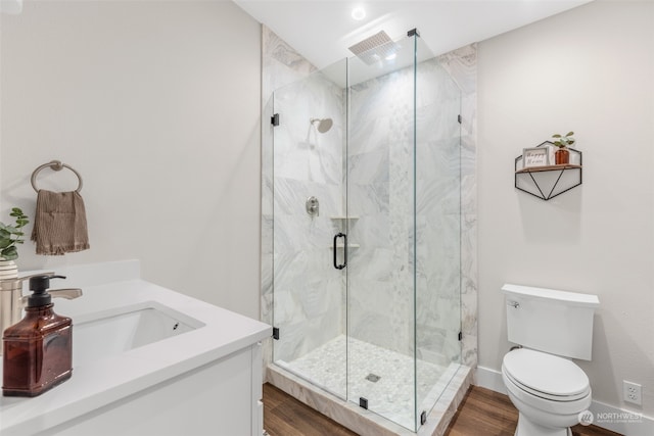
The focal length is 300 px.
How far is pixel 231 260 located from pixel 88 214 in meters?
0.84

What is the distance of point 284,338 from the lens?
2314mm

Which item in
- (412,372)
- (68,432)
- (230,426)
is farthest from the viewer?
(412,372)

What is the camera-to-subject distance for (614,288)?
5.89 feet

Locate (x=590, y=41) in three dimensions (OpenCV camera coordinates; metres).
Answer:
(1.67, -1.12, 1.88)

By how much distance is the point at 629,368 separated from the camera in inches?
68.8

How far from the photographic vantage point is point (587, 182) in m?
1.87

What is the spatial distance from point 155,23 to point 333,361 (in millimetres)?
2469

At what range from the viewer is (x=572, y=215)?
1919 mm

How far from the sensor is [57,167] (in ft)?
3.97

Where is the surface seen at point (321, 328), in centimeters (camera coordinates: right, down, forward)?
(-5, 96, 256)

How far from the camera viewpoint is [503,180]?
2.17 meters

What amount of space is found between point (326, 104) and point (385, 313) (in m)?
1.75

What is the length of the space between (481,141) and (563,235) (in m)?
0.86

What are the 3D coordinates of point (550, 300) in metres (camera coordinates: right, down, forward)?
(1.39, 0.51, 1.83)

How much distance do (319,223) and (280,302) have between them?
2.38 feet

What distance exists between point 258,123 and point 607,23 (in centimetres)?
232

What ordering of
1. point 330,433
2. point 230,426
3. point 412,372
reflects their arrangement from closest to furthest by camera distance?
point 230,426, point 330,433, point 412,372

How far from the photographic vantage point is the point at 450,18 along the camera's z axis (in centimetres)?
203

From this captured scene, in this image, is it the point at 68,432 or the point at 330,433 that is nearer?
the point at 68,432

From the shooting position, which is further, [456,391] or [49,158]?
[456,391]

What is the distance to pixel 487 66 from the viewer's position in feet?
7.38
